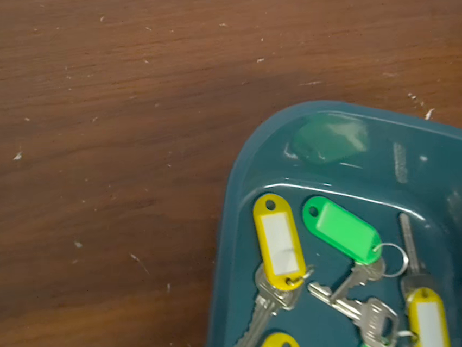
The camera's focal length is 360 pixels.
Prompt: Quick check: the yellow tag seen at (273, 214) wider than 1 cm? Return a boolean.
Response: true

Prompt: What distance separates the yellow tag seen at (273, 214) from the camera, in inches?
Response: That's 7.9 in.

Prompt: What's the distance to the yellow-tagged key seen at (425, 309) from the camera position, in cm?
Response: Looks like 20.2 cm.

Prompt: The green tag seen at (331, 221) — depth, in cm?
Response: Roughly 20.6 cm.

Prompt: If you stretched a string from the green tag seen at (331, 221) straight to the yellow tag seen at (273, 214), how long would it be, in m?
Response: Estimated: 0.034 m.

